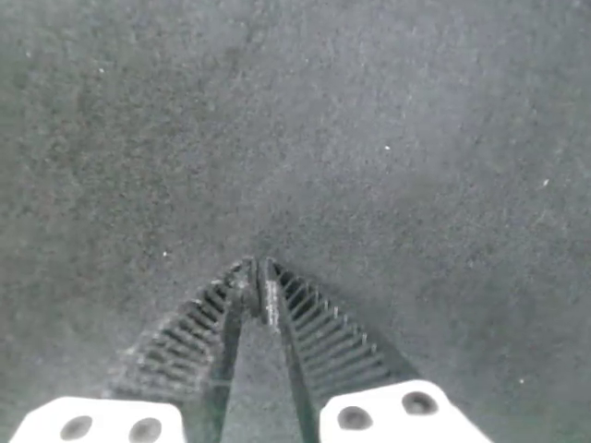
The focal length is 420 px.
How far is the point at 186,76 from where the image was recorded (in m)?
0.113

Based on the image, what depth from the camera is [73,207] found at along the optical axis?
11.9 cm

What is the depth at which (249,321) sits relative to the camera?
12.5 centimetres

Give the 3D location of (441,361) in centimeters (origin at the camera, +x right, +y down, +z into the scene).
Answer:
(4.8, 4.6, 13.4)

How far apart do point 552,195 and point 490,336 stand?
0.047 metres

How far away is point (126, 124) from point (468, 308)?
115 mm

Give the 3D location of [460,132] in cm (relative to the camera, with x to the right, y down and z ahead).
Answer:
(4.8, -2.4, 12.0)

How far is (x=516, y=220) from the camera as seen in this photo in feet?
0.413

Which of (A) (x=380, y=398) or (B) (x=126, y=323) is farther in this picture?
(B) (x=126, y=323)

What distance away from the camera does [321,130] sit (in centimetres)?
11.8

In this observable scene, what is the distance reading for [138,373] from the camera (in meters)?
0.083

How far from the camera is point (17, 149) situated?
115 mm

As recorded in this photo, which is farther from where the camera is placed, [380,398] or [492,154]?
[492,154]

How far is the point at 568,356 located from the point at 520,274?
34 mm

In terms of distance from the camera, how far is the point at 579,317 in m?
0.133

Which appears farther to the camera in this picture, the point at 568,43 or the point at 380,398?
the point at 568,43

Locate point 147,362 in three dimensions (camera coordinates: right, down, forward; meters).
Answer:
(-0.029, 0.030, 0.085)

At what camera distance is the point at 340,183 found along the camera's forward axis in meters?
0.121

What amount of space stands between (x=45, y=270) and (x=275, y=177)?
0.236ft

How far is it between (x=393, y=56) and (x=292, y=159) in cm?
3.9

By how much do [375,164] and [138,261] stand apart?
74mm
